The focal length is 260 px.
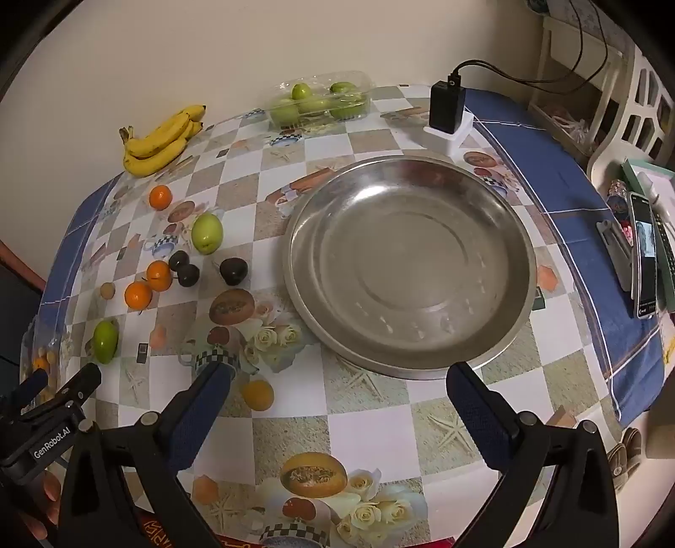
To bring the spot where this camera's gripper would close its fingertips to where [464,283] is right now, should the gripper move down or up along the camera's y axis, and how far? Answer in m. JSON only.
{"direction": "up", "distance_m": 0.043}

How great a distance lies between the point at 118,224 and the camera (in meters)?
0.356

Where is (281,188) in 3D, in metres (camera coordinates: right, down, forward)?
(-0.070, -0.130, 0.307)

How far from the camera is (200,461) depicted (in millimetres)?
178

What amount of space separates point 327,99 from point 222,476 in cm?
49.2

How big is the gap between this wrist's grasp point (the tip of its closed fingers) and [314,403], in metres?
0.090

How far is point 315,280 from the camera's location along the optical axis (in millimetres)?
235

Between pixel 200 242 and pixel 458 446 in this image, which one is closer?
pixel 458 446

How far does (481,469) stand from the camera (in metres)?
0.146

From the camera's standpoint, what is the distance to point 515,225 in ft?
0.678

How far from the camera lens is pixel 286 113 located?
0.345 m

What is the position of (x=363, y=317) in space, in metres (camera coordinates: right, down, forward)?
(0.024, 0.024, 0.223)

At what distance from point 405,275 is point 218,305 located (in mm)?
190

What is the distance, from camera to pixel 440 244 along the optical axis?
0.799 ft

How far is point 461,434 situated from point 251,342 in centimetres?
20.0

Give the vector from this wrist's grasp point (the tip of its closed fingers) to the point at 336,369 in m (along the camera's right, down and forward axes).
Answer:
(-0.001, 0.030, 0.078)

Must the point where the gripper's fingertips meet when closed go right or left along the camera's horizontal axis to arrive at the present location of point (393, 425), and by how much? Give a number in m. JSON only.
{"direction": "right", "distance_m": 0.044}

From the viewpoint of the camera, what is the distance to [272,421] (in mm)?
193

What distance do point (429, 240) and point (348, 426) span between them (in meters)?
0.190

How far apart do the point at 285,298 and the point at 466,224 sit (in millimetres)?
204

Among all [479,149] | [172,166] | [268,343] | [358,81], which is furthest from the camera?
[172,166]

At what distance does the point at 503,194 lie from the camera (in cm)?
26.1

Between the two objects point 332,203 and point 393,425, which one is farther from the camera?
point 332,203

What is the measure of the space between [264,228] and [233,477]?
0.261 metres

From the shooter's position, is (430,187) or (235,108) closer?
(430,187)

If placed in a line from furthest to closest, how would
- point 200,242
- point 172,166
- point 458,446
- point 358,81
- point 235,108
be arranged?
1. point 235,108
2. point 172,166
3. point 358,81
4. point 200,242
5. point 458,446

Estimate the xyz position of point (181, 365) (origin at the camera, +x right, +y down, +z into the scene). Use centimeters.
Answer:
(-16.0, 7.8, 22.4)
